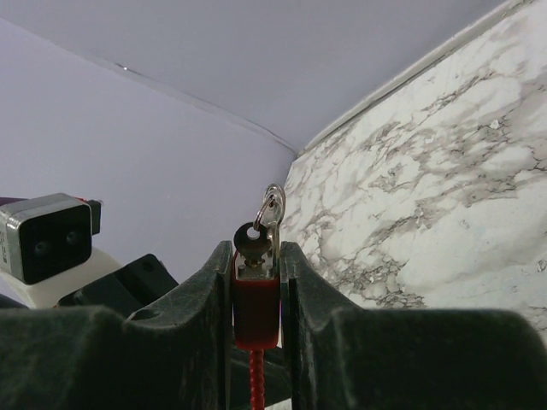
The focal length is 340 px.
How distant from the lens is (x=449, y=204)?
1.086ft

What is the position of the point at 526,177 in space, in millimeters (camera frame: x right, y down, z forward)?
(203, -24, 268)

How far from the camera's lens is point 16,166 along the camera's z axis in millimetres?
695

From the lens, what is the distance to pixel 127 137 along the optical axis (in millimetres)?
785

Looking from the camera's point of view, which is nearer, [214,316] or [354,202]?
[214,316]

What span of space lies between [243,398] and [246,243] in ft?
0.305

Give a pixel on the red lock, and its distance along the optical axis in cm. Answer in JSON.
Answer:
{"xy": [256, 312], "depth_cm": 11.5}

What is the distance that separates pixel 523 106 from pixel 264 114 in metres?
0.601

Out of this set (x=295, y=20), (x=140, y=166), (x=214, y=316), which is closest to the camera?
(x=214, y=316)

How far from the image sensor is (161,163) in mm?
804

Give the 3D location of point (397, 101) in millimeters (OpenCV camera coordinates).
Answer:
(188, -162, 515)

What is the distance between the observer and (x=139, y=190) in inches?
30.58

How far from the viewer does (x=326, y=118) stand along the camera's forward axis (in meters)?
0.758

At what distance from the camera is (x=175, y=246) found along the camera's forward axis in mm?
787

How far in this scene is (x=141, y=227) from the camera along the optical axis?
766 mm

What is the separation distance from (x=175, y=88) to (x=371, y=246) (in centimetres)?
64.8

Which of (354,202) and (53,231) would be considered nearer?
(53,231)

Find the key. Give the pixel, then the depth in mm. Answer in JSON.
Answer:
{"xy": [251, 242], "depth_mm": 123}

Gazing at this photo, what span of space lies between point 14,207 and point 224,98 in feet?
2.262
